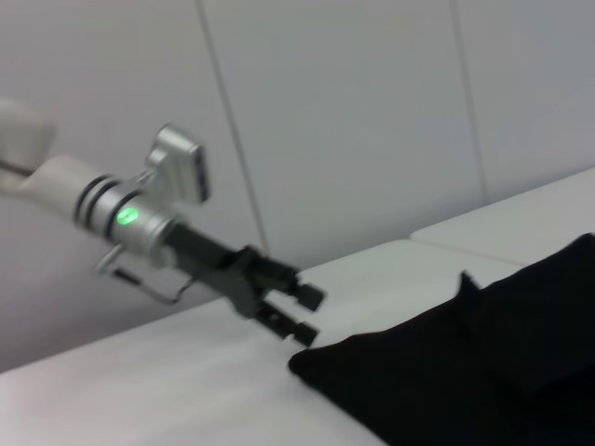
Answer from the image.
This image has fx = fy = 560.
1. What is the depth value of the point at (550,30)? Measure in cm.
98.4 cm
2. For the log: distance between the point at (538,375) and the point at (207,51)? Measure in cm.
59.9 cm
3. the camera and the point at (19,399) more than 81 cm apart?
No
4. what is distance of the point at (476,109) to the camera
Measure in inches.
37.8 in
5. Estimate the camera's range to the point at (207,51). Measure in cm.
79.0 cm
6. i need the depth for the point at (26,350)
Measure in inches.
30.2 in
